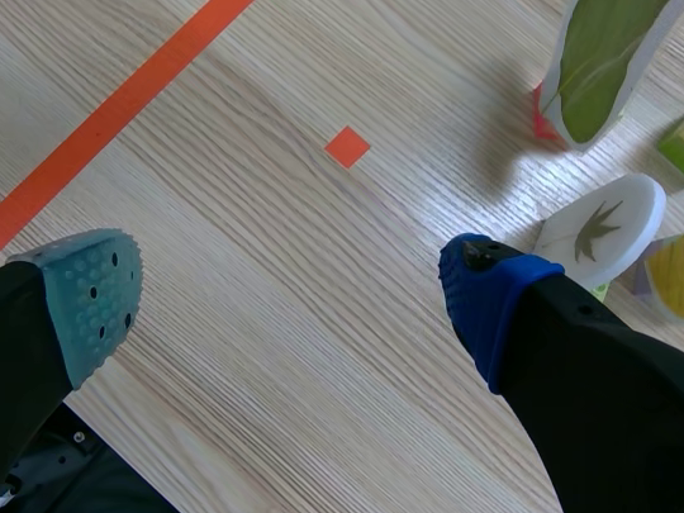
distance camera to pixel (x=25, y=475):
0.274 meters
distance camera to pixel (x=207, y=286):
0.282 meters
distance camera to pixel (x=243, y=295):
0.283 meters
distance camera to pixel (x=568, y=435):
0.085 meters
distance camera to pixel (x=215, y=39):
0.302 meters
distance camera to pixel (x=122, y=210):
0.284 meters
